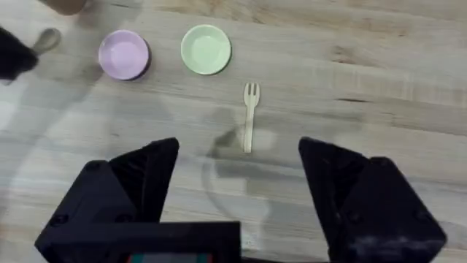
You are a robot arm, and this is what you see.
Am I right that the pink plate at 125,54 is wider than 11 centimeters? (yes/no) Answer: No.
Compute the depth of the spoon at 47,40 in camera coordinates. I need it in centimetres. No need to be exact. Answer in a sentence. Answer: Measured from the camera, the spoon at 47,40 is 44 centimeters away.
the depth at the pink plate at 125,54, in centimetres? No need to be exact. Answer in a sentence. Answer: The pink plate at 125,54 lies at roughly 43 centimeters from the camera.
